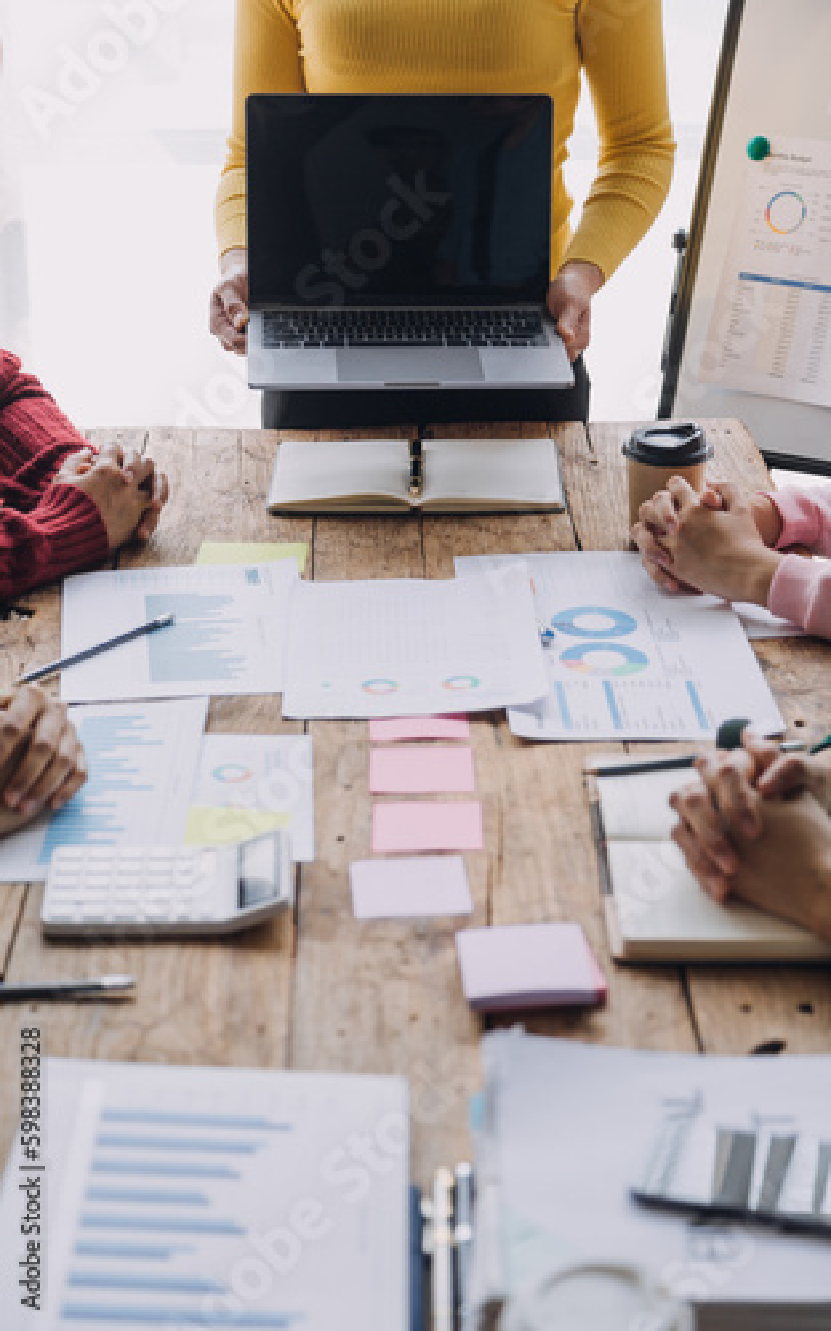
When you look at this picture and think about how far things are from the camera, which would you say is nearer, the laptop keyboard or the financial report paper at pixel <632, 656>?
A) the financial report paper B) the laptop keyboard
A) the financial report paper
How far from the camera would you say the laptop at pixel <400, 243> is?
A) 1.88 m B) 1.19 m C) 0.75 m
A) 1.88 m
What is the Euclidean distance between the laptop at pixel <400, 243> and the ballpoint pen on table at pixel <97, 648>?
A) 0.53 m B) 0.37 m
A) 0.53 m
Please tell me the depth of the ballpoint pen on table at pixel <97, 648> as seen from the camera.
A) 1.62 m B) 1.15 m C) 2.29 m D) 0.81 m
A) 1.62 m
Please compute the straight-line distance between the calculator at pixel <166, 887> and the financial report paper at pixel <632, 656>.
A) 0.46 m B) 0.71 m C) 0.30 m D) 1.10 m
A) 0.46 m
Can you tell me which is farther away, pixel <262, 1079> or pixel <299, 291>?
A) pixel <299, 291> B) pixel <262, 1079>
A) pixel <299, 291>
